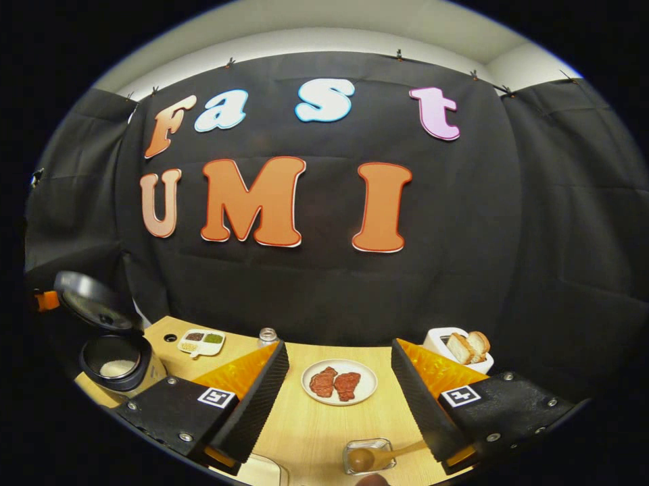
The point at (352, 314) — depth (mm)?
680 mm
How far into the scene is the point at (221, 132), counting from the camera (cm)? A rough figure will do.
61 cm
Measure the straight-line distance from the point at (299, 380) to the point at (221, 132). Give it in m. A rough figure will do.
0.93 m
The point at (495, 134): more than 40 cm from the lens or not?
yes
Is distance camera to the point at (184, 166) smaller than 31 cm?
no
